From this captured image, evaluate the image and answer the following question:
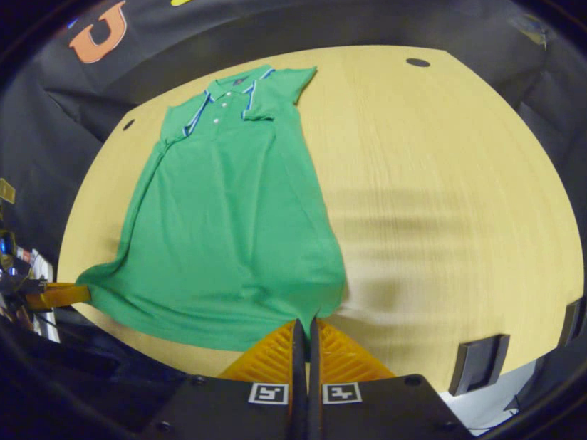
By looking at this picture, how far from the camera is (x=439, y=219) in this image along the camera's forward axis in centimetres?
19.4

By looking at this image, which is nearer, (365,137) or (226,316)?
(226,316)

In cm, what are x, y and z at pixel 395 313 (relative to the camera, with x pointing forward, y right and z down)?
(17.2, 9.0, 9.5)

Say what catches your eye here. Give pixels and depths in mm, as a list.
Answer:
- table (450, 195): 200 mm
- shirt (229, 231): 252 mm

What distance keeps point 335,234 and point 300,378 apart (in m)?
0.161

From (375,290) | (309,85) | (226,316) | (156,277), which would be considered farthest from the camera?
(309,85)

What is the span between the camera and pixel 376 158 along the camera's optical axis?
9.55 inches

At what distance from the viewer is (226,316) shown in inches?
8.25

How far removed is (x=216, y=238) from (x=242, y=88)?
1.219 feet

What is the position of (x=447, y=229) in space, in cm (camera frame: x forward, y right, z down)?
(18.8, 15.2, 1.1)

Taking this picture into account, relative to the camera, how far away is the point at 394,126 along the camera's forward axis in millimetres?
256

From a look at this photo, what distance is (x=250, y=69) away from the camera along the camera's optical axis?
45.9 cm

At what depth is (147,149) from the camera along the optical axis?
1.320ft

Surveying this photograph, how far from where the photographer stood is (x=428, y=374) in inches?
5.29

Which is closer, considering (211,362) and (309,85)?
(211,362)

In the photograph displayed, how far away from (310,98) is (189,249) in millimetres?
316

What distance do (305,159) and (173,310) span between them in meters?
0.263

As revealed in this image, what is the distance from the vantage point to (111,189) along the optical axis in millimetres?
388
